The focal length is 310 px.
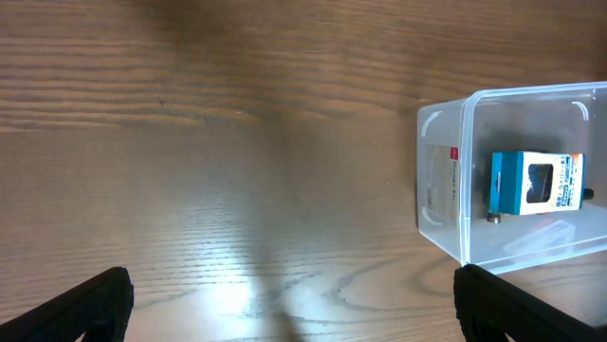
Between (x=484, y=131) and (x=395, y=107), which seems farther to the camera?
(x=484, y=131)

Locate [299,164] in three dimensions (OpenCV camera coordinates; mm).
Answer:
(-7, -8, 348)

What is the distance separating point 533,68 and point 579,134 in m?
0.128

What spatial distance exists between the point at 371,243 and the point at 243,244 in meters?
0.157

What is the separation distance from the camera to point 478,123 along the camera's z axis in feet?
1.298

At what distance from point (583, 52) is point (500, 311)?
53.2 centimetres

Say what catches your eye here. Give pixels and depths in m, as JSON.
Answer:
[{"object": "white sticker", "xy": [438, 176], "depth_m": 0.340}]

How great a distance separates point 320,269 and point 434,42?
0.306 metres

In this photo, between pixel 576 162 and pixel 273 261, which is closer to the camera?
pixel 273 261

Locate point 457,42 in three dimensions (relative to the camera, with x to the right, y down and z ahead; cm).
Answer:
(18.6, -15.9, 37.5)

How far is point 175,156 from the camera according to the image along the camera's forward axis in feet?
1.033

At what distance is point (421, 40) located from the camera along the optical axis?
1.189 ft

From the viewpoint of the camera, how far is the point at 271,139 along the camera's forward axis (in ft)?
1.104

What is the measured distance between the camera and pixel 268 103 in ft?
1.083

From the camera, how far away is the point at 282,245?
356mm

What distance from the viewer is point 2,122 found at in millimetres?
275

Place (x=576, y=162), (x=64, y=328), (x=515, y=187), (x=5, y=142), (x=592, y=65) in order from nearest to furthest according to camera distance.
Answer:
(x=64, y=328), (x=5, y=142), (x=515, y=187), (x=576, y=162), (x=592, y=65)

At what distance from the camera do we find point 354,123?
1.171 ft
